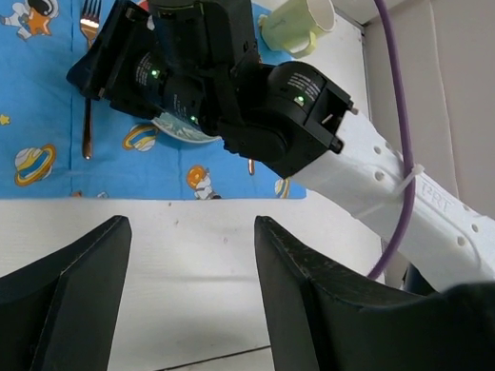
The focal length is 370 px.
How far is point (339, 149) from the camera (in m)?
0.28
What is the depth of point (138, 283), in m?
0.46
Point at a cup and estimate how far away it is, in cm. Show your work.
Position in the image: (304, 19)
Opposite edges: (269, 46), (332, 4)
Size in the image = sqrt((332 - 269)**2 + (46 - 4)**2) = 76 px
Real size ~ 12.4 cm
Distance = focal length * real size / size in the image = 370 * 12.4 / 76 = 60.4 cm
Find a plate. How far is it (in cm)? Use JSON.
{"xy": [192, 138], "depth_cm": 51.6}
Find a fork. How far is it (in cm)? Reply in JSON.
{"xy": [90, 12], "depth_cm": 46.9}
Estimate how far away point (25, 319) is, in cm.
6.6
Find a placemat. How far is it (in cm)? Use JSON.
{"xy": [12, 107], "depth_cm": 39.5}
